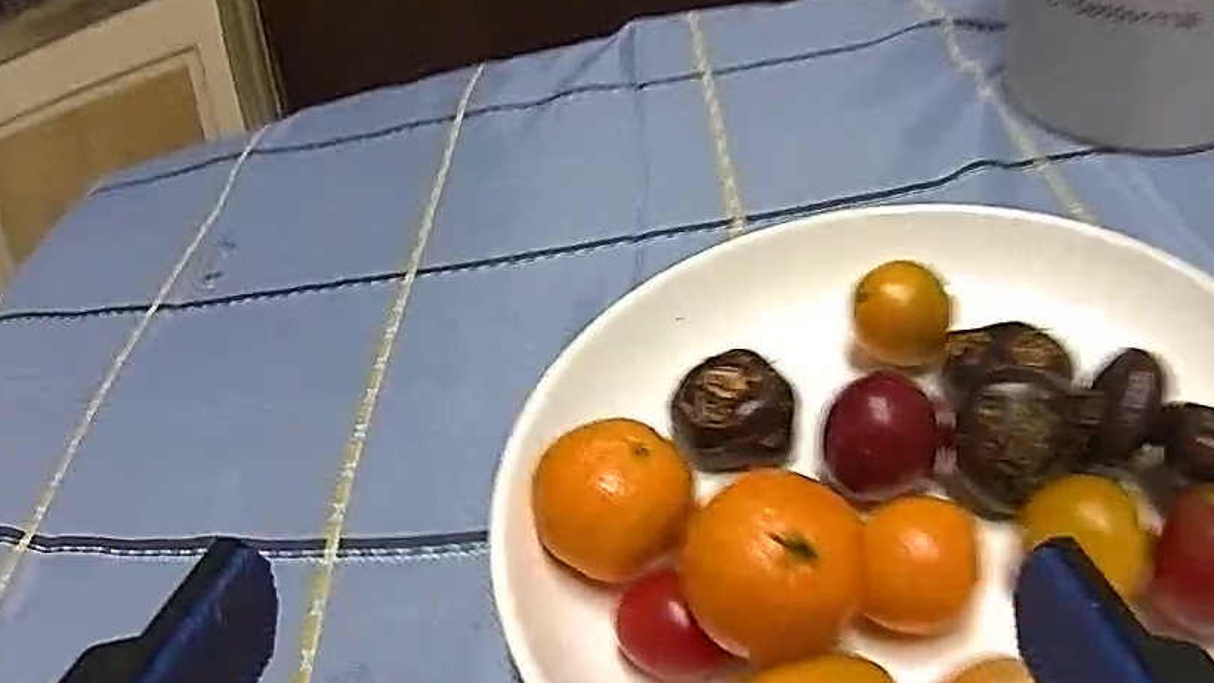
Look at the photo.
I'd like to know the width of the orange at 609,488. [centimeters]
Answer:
Looks like 4.4 cm.
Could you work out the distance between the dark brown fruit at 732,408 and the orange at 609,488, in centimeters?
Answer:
Around 5.7 cm, point to point.
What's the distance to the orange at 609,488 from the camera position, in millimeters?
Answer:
It's roughly 235 mm from the lens.
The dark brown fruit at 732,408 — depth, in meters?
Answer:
Its depth is about 0.276 m.
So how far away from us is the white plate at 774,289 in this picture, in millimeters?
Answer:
Approximately 331 mm.
